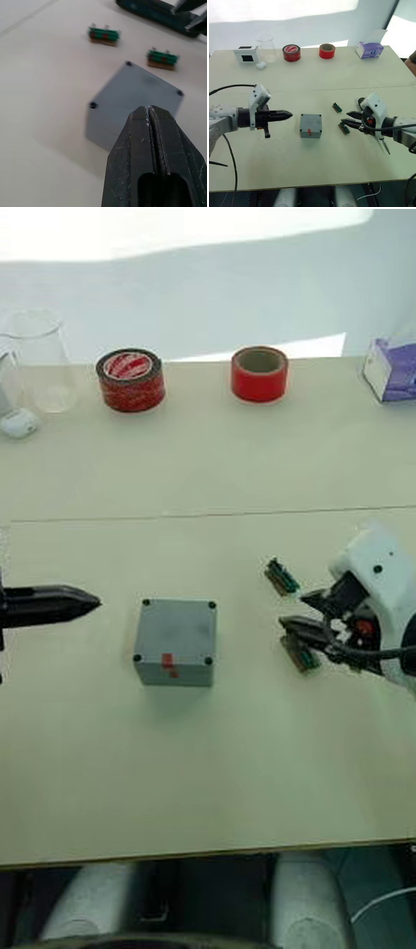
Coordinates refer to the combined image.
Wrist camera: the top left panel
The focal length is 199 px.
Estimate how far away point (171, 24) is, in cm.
34.8
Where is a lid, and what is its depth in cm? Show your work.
Location: (135, 89)
Endpoints: (99, 146), (160, 78)
Span in pixels = sqrt((160 - 99)^2 + (146 - 78)^2) = 91 px
True span: about 9.2 cm
Depth = focal length * true span / span in pixels = 199 * 9.2 / 91 = 20.1 cm
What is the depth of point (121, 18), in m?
0.346
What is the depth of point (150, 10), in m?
0.341
